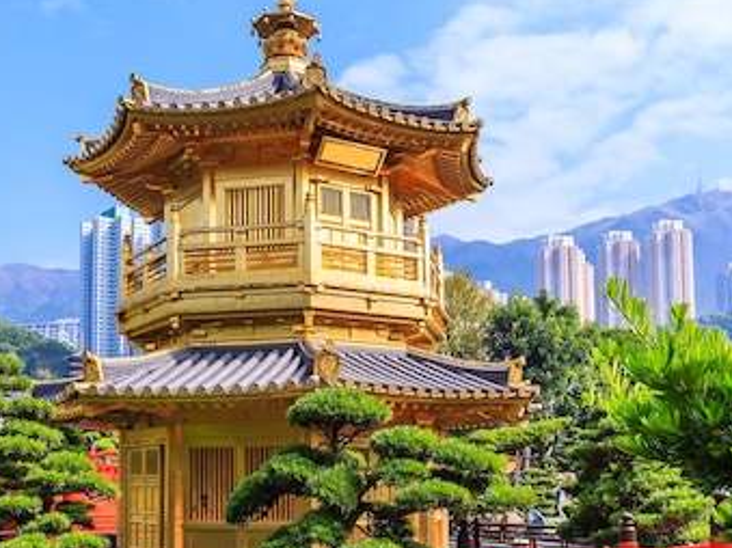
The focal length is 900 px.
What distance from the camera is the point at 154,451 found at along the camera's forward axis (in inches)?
507

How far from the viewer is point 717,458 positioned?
2.97m

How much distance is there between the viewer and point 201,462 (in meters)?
12.2

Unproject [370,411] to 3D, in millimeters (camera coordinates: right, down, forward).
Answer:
(40, 1390, 9065)

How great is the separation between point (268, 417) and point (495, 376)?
3.24 m

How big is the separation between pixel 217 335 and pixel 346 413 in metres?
4.25

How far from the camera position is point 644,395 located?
121 inches

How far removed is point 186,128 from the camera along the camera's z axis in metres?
12.2

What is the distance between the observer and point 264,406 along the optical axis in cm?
1173

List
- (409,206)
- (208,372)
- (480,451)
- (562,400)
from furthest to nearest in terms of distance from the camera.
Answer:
(562,400) > (409,206) > (208,372) > (480,451)

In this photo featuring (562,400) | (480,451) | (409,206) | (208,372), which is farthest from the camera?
(562,400)

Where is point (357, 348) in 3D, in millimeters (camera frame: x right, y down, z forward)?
(-128, 1054, 12664)

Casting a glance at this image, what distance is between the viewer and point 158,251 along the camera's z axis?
1380cm

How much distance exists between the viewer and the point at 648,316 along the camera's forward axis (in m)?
2.96

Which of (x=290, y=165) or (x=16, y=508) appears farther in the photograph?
(x=290, y=165)

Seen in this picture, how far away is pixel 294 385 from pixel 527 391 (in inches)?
132

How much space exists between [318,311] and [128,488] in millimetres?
4365

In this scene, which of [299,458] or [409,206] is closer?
[299,458]

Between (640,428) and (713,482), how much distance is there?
29 cm

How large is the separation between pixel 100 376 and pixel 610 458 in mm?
6776

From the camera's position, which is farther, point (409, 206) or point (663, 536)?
point (409, 206)

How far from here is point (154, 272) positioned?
1376 cm

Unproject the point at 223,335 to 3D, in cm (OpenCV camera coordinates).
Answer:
(-203, 88, 1272)
